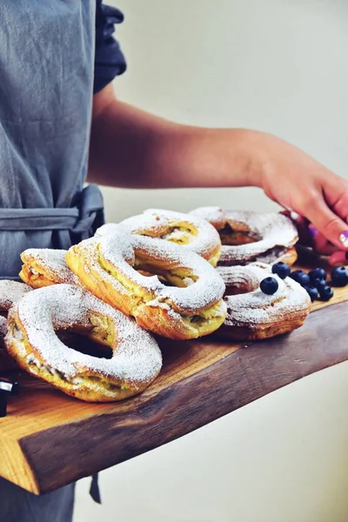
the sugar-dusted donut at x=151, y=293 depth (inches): 23
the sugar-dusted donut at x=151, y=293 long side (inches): 4
